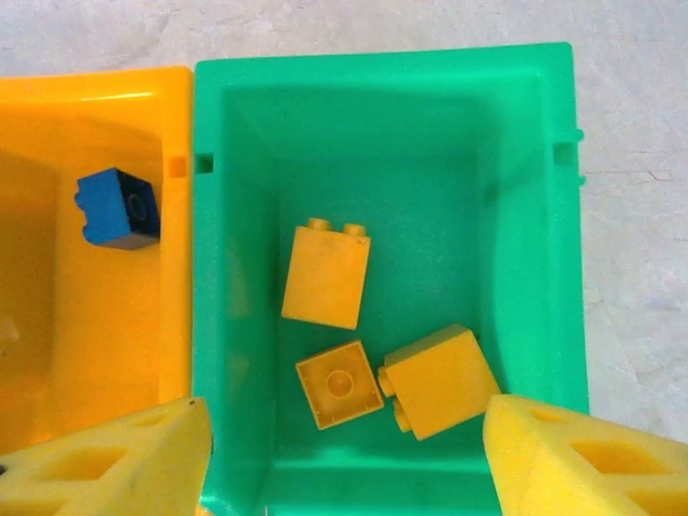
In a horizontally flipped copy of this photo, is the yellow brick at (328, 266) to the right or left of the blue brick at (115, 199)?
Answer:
left
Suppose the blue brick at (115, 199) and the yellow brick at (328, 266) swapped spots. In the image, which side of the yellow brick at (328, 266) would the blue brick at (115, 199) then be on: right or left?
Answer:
right
